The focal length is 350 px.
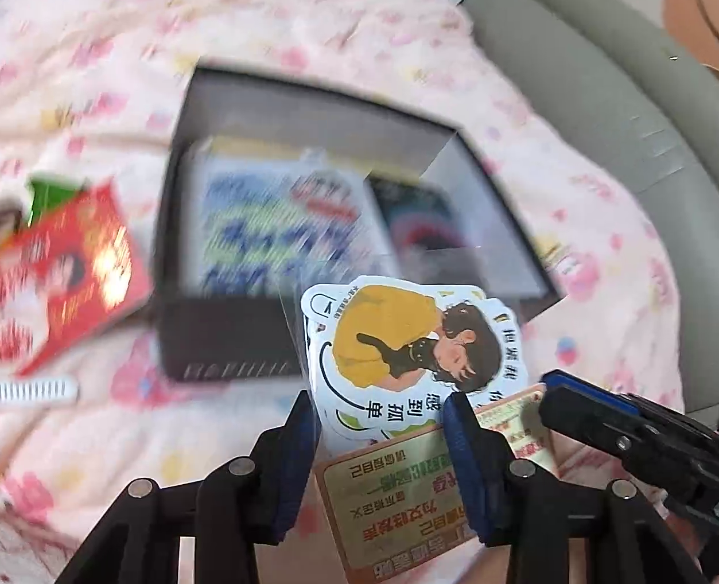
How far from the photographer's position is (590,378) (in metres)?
0.340

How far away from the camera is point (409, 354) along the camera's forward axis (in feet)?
0.451

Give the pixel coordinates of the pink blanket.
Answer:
[66, 452]

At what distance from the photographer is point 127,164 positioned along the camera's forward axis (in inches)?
10.49

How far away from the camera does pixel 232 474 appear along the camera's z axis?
0.074m

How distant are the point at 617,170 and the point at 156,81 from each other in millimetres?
866

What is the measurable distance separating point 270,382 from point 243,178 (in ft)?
0.560

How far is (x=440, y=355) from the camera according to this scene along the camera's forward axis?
14.1 cm

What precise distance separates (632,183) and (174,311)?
840 mm

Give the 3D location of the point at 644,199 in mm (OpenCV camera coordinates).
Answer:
(604, -212, 554)

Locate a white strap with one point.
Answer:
(9, 392)

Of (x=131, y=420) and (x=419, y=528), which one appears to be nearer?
(x=419, y=528)

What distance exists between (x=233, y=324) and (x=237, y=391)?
0.276 ft

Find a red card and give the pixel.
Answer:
(55, 286)

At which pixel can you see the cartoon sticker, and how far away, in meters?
(411, 350), 0.138 meters

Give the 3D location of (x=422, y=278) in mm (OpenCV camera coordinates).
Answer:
(28, -6, 157)

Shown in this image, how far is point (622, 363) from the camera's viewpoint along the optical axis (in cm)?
35.1

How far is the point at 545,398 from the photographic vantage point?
5.19 inches

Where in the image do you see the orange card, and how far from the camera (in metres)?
(416,499), 0.116 metres

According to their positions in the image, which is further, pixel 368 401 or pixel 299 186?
pixel 299 186

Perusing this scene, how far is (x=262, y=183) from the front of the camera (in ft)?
0.931

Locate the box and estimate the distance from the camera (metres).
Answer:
[222,338], 0.177 metres

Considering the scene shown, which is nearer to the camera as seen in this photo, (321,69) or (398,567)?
(398,567)
